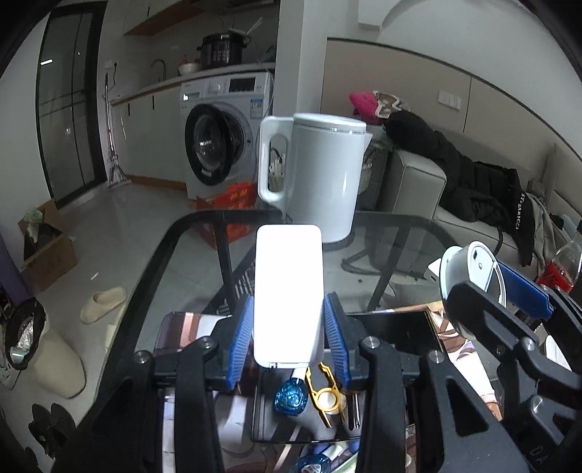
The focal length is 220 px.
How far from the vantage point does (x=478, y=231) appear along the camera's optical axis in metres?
0.714

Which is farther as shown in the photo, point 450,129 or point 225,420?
point 450,129

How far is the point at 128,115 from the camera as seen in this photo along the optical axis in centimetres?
137.6

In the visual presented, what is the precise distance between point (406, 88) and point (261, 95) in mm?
977

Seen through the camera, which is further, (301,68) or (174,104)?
(174,104)

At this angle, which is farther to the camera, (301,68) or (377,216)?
(301,68)

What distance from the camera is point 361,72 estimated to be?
1131mm

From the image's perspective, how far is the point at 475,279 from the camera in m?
0.082

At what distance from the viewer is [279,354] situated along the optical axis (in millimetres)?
114

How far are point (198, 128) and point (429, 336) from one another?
1393mm

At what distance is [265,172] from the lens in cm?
39.6

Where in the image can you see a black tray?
(266,418)

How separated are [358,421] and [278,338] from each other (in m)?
0.143

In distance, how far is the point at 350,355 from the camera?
7.3 centimetres

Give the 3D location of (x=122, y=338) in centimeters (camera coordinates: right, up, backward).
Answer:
(-22.8, -13.1, -22.1)

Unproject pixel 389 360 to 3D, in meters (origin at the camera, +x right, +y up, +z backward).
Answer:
(0.035, -0.042, -0.065)

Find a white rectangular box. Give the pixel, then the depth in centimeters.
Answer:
(288, 295), 12.4 centimeters

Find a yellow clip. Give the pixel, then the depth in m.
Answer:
(326, 395), 0.186 m

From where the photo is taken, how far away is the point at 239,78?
0.911 metres

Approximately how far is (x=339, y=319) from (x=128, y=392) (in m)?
0.091
